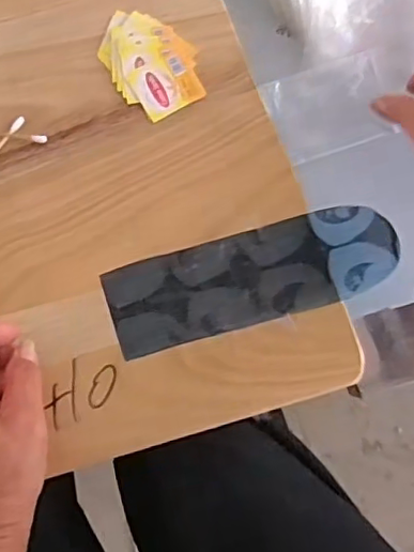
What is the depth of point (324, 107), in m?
0.477
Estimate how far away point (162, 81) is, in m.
0.447
